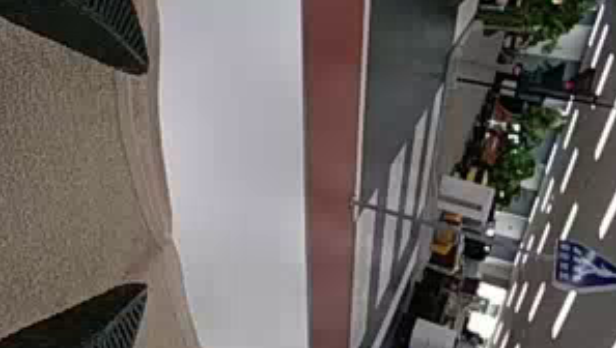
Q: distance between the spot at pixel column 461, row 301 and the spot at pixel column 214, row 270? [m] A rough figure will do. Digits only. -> 9.8
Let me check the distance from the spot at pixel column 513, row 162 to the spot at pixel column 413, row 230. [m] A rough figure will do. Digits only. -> 4.6
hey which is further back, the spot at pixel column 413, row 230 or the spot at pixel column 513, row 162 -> spot at pixel column 513, row 162
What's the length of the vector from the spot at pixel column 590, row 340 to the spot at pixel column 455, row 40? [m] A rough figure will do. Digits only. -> 4.5
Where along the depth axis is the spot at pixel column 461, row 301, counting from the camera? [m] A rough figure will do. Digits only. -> 9.3
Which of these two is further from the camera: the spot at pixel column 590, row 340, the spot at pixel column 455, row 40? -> spot at pixel column 455, row 40
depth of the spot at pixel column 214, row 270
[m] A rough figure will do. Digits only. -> 0.5
